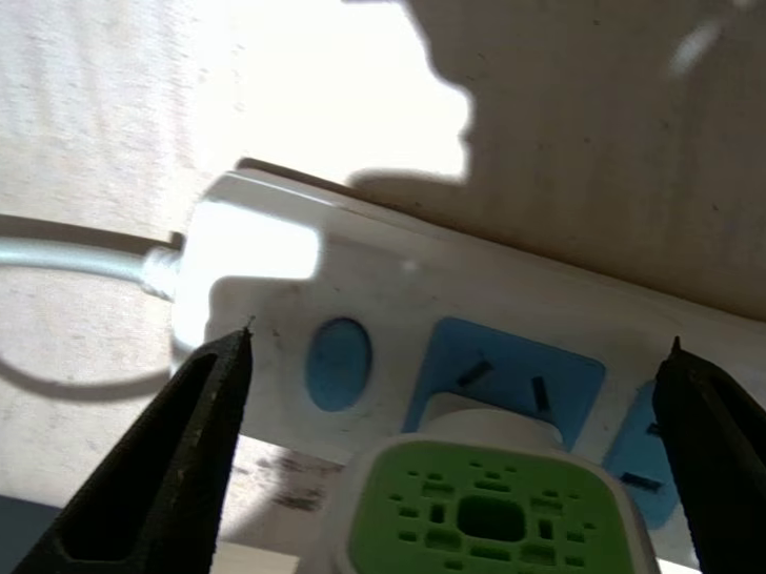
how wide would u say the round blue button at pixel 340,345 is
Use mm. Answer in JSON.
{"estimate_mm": 14}
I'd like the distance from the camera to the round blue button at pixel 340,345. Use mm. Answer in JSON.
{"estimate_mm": 147}
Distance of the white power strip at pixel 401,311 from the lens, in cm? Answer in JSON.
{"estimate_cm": 14.1}
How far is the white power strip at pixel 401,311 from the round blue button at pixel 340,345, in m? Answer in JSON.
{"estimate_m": 0.016}
